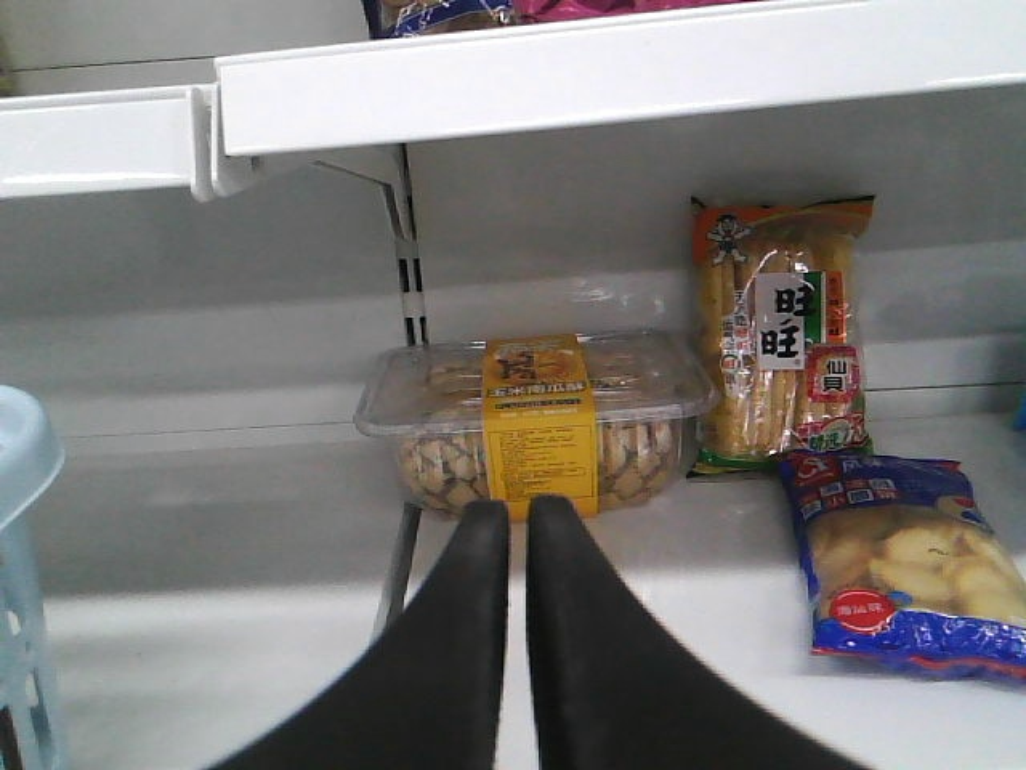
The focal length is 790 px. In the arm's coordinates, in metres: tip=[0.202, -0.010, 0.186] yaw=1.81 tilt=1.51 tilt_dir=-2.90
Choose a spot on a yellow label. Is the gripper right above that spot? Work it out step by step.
Yellow label: at (537, 421)
Spot straight below the gripper: (516, 559)
Gap right in the image ≈ 0.006 m
Gap up in the image ≈ 0.342 m
Image right, in the arm's axes = (cos(yaw), sin(yaw)) = (cos(1.81), sin(1.81)) = (-0.237, 0.972)
Image up, in the arm's axes = (-sin(yaw), cos(yaw)) = (-0.972, -0.237)
Move = gap right · image right + gap up · image up = 0.006 · (-0.237, 0.972) + 0.342 · (-0.972, -0.237) = (-0.334, -0.075) m
Goal = tip + move = (0.202, -0.010) + (-0.334, -0.075) = (-0.132, -0.085) m
Length of the move = √((-0.334)² + (-0.075)²) = 0.342 m
Lined up (within 0.02 m)? 0.342 ≥ 0.02, so no
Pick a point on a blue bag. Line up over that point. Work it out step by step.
Blue bag: at (906, 554)
Spot straight below the gripper: (516, 559)
Gap right in the image ≈ 0.198 m
Gap up in the image ≈ 0.246 m
Image right, in the arm's axes = (cos(yaw), sin(yaw)) = (cos(1.81), sin(1.81)) = (-0.237, 0.972)
Image up, in the arm's axes = (-sin(yaw), cos(yaw)) = (-0.972, -0.237)
Move = gap right · image right + gap up · image up = 0.198 · (-0.237, 0.972) + 0.246 · (-0.972, -0.237) = (-0.286, 0.134) m
Goal = tip + move = (0.202, -0.010) + (-0.286, 0.134) = (-0.084, 0.124) m
Length of the move = √((-0.286)² + 0.134²) = 0.316 m
Lined up before the move (within 0.02 m)? 0.316 ≥ 0.02, so no
